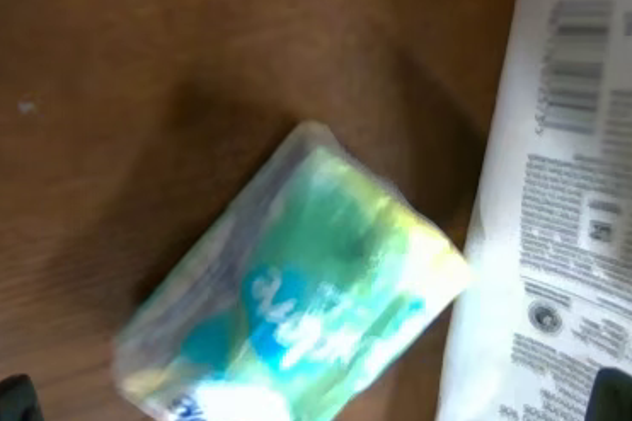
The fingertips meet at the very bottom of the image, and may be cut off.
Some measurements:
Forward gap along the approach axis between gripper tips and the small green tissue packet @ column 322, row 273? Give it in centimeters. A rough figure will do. The small green tissue packet @ column 322, row 273: 3 cm.
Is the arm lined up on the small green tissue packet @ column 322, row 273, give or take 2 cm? yes
